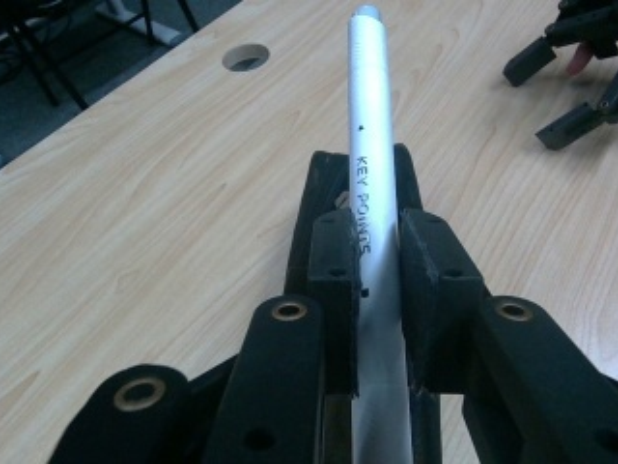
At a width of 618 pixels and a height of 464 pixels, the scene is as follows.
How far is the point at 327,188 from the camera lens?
0.764ft

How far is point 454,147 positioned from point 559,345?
0.961 ft

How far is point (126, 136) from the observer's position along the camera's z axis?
39.1 cm

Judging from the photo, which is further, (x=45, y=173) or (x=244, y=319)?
(x=45, y=173)

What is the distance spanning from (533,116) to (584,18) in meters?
0.078

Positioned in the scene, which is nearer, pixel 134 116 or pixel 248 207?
pixel 248 207

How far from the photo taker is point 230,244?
1.003ft

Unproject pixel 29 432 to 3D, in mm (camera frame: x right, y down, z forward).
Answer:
(-160, 115, 250)

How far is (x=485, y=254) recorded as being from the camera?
273mm

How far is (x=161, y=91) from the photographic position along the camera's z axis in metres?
0.424

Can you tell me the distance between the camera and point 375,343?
0.091 meters

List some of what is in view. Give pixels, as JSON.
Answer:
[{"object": "case", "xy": [315, 207]}]

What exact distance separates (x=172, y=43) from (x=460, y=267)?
5.714 feet

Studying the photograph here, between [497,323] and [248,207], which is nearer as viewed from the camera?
[497,323]

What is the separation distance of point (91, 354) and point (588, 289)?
314mm

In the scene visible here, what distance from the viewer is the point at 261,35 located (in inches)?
18.11

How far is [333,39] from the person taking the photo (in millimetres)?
439

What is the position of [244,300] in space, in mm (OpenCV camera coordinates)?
(-42, 45, 278)
